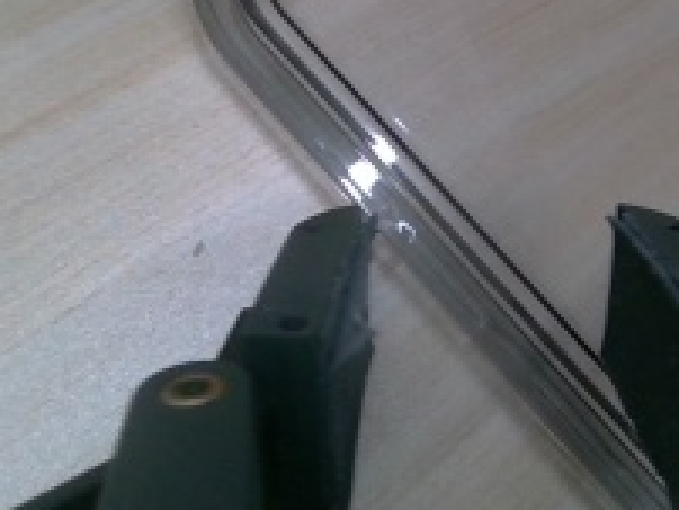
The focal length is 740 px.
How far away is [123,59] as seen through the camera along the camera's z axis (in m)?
0.124

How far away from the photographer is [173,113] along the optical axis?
0.400 ft

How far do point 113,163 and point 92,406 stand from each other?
1.46 inches

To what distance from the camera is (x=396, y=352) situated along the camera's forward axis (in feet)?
0.374

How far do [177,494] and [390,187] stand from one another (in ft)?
0.248

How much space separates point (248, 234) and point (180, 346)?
0.065 feet

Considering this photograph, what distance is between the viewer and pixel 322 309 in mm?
74

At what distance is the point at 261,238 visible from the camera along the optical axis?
4.61 inches

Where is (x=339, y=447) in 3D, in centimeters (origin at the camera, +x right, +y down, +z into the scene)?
(0.0, 2.0, 7.7)

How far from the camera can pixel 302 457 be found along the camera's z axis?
73 mm

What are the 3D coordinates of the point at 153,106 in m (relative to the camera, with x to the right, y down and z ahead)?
(-0.030, -0.024, 0.122)

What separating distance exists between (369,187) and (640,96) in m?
0.061

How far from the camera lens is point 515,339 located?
11.8cm

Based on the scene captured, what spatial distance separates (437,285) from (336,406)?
4.8cm

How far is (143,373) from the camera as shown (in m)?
0.108

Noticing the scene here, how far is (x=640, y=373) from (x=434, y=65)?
7.3 cm

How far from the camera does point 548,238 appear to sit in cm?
12.5

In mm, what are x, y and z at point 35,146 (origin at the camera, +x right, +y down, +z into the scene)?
(-46, -17, 116)
